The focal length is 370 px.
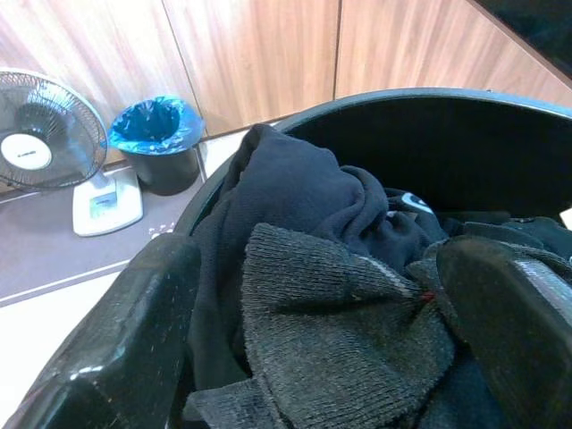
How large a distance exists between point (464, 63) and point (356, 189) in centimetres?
83.1

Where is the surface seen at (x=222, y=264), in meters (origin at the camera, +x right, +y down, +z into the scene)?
(-0.029, 0.022, 0.159)

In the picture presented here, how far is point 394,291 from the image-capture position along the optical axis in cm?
13.3

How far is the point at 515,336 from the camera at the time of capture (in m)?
0.07

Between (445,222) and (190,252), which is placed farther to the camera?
(445,222)

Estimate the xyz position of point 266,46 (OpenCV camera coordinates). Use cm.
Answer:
(-6.3, -47.9, 105.0)

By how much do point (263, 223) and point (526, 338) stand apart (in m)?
0.10

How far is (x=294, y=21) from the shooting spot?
1014mm

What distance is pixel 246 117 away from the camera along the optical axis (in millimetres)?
1234

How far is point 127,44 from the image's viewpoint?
935mm

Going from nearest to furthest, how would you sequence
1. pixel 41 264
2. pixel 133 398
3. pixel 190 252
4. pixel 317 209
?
pixel 133 398, pixel 190 252, pixel 317 209, pixel 41 264

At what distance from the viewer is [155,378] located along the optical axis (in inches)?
2.68

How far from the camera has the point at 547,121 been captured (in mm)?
248

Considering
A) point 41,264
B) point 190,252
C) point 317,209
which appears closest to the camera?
point 190,252

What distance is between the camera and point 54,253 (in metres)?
1.02

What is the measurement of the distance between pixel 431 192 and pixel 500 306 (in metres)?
0.25

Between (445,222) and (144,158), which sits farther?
(144,158)

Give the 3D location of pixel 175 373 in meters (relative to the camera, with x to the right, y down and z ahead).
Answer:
(-0.024, 0.034, 0.078)

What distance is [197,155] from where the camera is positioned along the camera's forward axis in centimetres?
122.9

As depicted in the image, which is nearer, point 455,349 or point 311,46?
point 455,349

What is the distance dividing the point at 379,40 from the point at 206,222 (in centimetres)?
100.0

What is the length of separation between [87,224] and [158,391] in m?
1.12

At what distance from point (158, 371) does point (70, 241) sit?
1.14 meters
